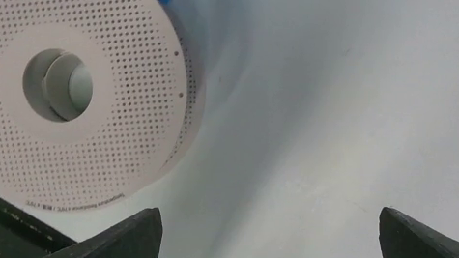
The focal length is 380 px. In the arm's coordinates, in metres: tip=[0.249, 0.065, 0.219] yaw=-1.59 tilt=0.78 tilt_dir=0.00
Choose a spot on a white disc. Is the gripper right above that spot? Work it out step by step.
White disc: at (39, 3)
Spot straight below the gripper: (276, 163)
Offset right in the image ≈ -0.170 m
Offset up in the image ≈ 0.125 m
Image right, in the arm's axes = (cos(yaw), sin(yaw)) = (cos(-1.59), sin(-1.59)) = (-0.019, -1.000)
Image up, in the arm's axes = (-sin(yaw), cos(yaw)) = (1.000, -0.019)
Move = offset right × image right + offset up × image up = -0.170 × (-0.019, -1.000) + 0.125 × (1.000, -0.019) = (0.128, 0.168) m
New position = tip + move = (0.249, 0.065) + (0.128, 0.168) = (0.377, 0.233) m
Length of the move = √(0.128² + 0.168²) = 0.211 m
Lined up (within 0.02 m)? 0.211 ≥ 0.02, so no
